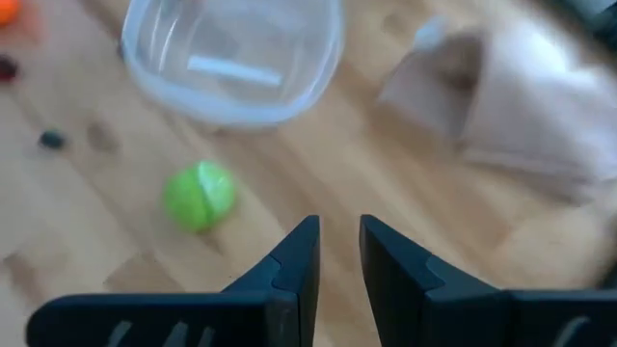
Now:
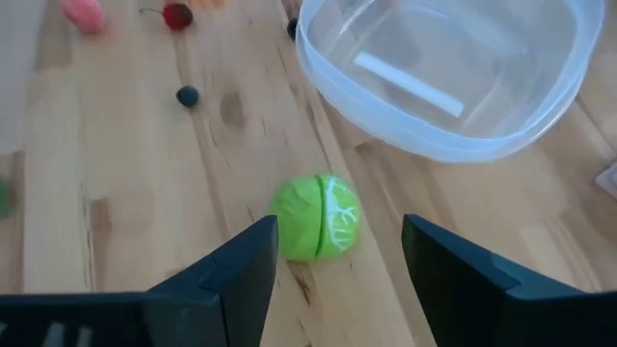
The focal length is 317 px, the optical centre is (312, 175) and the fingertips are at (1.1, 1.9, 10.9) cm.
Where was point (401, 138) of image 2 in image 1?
[243, 116]
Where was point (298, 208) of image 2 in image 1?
[184, 195]
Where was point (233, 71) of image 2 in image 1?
[86, 106]
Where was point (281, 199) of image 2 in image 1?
[169, 193]
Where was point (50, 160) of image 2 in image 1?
out of view
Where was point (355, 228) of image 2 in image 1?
[230, 191]
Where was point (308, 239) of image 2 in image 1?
[200, 212]
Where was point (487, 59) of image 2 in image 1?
[285, 33]
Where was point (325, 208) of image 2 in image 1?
[202, 186]
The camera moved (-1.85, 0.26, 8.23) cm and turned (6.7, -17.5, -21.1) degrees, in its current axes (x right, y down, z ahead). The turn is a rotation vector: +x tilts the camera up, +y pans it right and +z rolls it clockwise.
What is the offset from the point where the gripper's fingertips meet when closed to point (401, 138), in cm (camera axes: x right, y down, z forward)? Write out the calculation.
Match in image 1: (243, 116)
Lens distortion: small
Corrected for the turn = (243, 116) rotated by (-6.7, 17.5, 21.1) degrees = (358, 151)
Shift in x = 358 - 401 = -43 px
Pixels from centre = 358 - 312 = 46 px
Depth = (focal length * move right - pixels from centre * move ahead) / shift = (317 * (-1.85) - 46 * 8.23) / (-43) = (-586.45 - 378.58) / (-43) = -965.03 / (-43) = 22.4 cm
Right of the camera = (x - centre x) * depth / focal length = (401 - 312) * 22.4 / 317 = 6.3 cm
Down from the camera = (y - centre y) * depth / focal length = (138 - 175) * 22.4 / 317 = -2.6 cm
From the fingertips = (right, down, depth) - fingertips = (6.3, -2.6, 22.4) - (1.1, 1.9, 10.9) = (5.2, -4.5, 11.5) cm
If I closed now, would that point be between the fingertips? no
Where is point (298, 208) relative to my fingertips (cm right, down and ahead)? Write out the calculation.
Match in image 1: (184, 195)
Lens distortion: small
Corrected for the turn = (184, 195) rotated by (-6.7, 17.5, 21.1) degrees = (280, 202)
Shift in x = 280 - 298 = -18 px
Pixels from centre = 280 - 312 = -32 px
Depth = (focal length * move right - pixels from centre * move ahead) / shift = (317 * (-1.85) - (-32) * 8.23) / (-18) = (-586.45 - (-263.36)) / (-18) = -323.09 / (-18) = 17.9 cm
Right of the camera = (x - centre x) * depth / focal length = (298 - 312) * 17.9 / 317 = -0.8 cm
Down from the camera = (y - centre y) * depth / focal length = (208 - 175) * 17.9 / 317 = 1.9 cm
From the fingertips = (right, down, depth) - fingertips = (-0.8, 1.9, 17.9) - (1.1, 1.9, 10.9) = (-1.9, 0.0, 7.0) cm
If I closed now, would that point be between the fingertips? no
